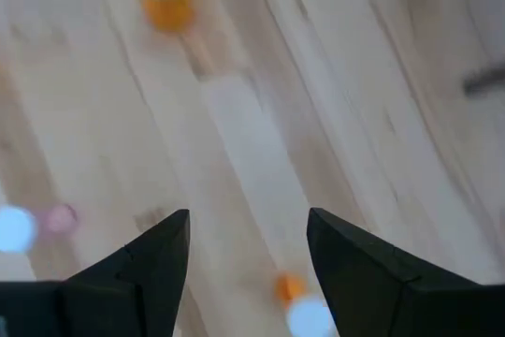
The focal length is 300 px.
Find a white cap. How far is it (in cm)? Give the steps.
Position in the image: (10, 227)
Edges: (12, 206), (12, 252)
Apparent size = 252 - 206 = 46 px
Real size: about 2.7 cm
Depth = focal length * real size / apparent size = 300 * 2.7 / 46 = 17.6 cm
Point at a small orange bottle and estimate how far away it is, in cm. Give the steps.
Position in the image: (171, 18)
Edges: (147, 16), (193, 16)
Apparent size = 193 - 147 = 46 px
Real size: about 3.6 cm
Depth = focal length * real size / apparent size = 300 * 3.6 / 46 = 23.5 cm
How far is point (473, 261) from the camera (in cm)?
23.5
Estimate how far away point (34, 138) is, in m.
0.243
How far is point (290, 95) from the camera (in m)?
0.243
